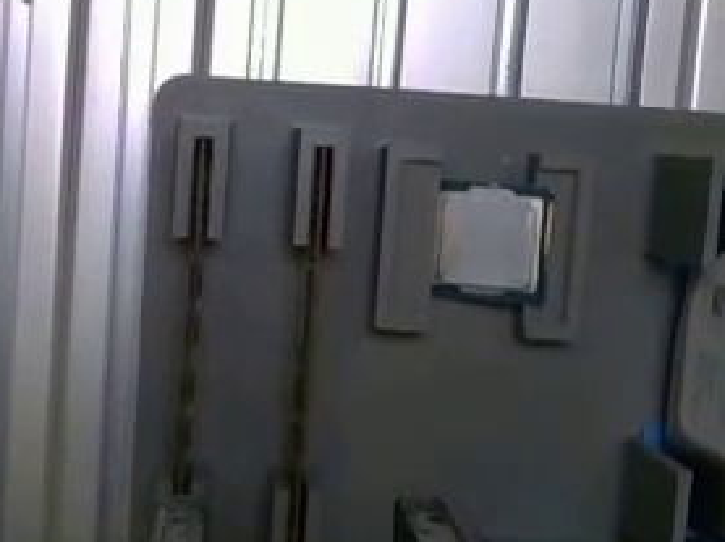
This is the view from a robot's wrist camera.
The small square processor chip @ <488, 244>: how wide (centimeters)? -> 3.4 centimeters
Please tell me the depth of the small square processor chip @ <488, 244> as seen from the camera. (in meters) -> 0.321 meters
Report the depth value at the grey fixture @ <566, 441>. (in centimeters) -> 33.6 centimeters
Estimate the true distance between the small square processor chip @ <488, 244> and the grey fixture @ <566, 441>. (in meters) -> 0.072 meters
